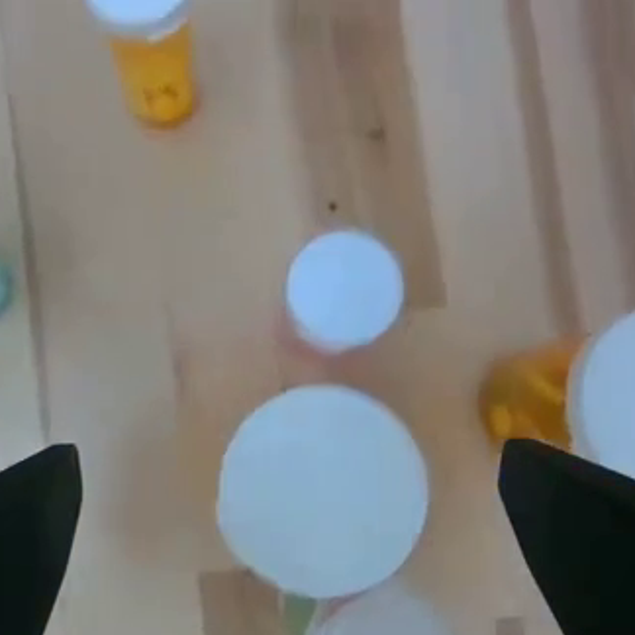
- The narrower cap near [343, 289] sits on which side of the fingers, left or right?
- Right, I think.
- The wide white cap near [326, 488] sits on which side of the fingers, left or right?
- Right, I think.
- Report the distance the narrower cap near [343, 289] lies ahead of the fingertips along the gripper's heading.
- About 4.3 centimetres.
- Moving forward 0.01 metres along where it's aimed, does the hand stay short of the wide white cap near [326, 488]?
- yes
